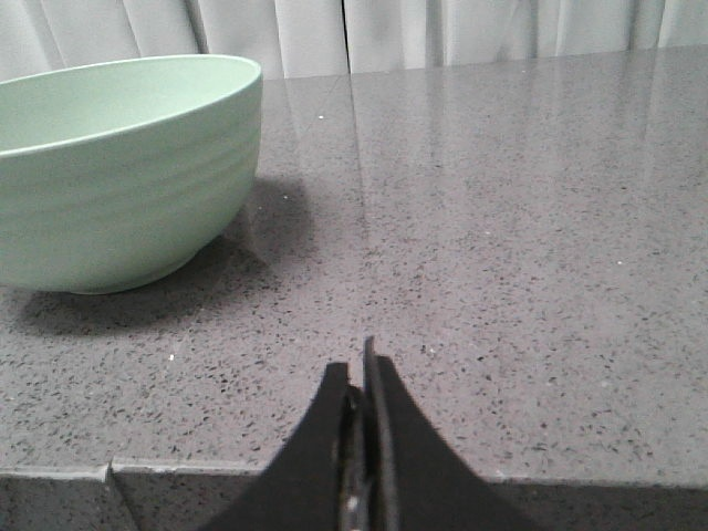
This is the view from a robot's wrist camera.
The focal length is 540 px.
Could you tell me how far apart the surface at <47, 323> and the surface at <563, 160> really are?
Options: 28.6 inches | 13.7 inches | 6.5 inches | 60.0 inches
13.7 inches
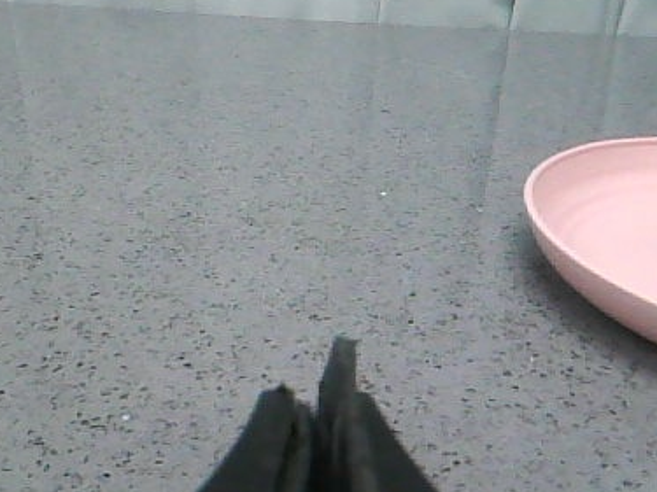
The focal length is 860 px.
Could you tell me how far apart the surface at <437, 205> and the surface at <225, 295> really are?
Options: 2.5 inches | 4.9 inches
4.9 inches
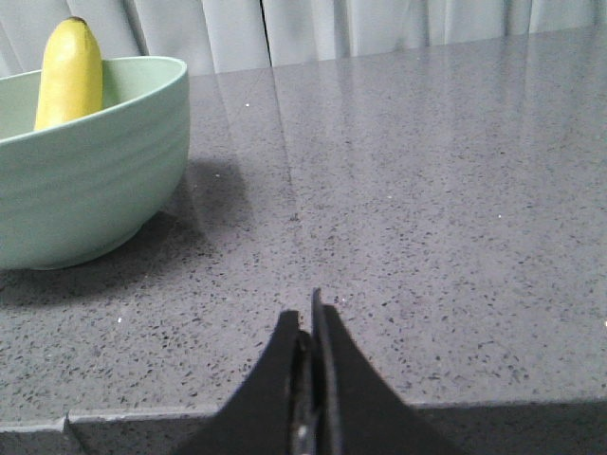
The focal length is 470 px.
Could you tell me how far apart the surface at <338, 292> and the surface at <244, 371> really are?
Options: 4.6 inches | 2.5 inches | 1.3 inches | 0.7 inches
2.5 inches
